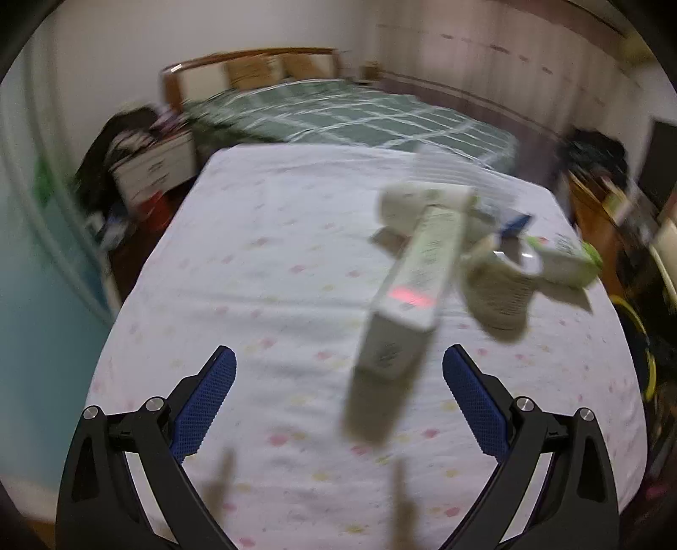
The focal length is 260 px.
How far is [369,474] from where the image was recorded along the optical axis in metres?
0.12

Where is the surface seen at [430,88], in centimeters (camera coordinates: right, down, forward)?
(111.1, -224.0, 230.7)

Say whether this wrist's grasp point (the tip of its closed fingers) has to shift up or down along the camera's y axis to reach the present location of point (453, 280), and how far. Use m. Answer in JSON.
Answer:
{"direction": "up", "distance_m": 0.033}

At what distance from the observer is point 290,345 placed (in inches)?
7.01

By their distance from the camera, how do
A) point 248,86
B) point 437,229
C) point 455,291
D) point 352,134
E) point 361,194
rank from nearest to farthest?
point 437,229 → point 455,291 → point 361,194 → point 352,134 → point 248,86

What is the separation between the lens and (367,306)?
8.02 inches

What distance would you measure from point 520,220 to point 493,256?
0.07 metres

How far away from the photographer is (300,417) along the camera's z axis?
0.14m

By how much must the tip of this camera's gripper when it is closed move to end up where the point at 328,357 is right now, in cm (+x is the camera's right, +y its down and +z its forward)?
(-0.4, 1.9, 4.3)

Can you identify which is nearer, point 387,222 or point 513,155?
point 387,222

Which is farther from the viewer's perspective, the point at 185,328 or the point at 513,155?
the point at 513,155

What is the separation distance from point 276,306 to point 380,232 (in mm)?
134

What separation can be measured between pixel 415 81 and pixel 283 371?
3.42 meters

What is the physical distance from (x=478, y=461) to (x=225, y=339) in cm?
20.0

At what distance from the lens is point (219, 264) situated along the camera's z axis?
226 millimetres

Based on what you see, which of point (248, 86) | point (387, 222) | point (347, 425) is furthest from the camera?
point (248, 86)

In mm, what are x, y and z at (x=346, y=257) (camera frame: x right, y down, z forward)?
(10, -20, 239)

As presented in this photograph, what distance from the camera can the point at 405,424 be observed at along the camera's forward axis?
14.3 cm

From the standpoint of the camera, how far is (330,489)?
0.375 ft

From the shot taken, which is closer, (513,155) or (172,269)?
(172,269)

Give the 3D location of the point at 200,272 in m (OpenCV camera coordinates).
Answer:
(-0.125, -0.005, 0.218)

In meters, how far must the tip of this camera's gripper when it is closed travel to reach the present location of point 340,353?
0.05

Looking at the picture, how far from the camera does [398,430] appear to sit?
0.14 metres

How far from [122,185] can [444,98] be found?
3227 millimetres

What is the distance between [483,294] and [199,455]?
0.24 m

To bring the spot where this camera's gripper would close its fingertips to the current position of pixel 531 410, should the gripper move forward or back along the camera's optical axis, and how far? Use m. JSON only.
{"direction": "back", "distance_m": 0.074}

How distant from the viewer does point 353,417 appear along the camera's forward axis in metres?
0.15
